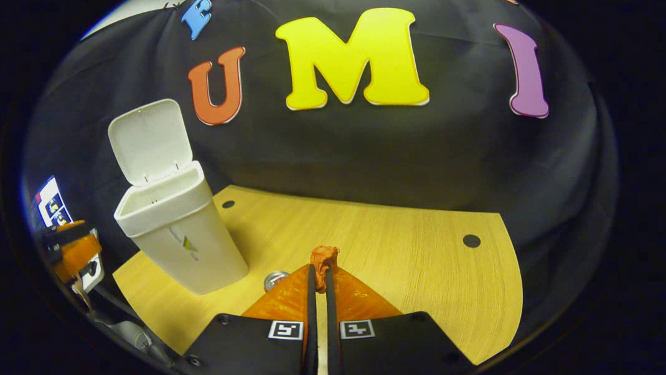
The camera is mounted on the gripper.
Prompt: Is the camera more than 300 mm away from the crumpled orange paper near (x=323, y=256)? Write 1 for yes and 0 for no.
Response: 0

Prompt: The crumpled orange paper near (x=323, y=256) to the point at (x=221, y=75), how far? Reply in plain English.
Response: roughly 686 mm

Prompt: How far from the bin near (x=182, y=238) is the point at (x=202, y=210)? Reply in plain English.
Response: About 77 mm.

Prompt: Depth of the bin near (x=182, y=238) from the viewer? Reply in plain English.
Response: The bin near (x=182, y=238) sits about 271 mm away.

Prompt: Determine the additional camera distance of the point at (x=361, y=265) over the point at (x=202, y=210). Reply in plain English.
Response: Roughly 130 mm.

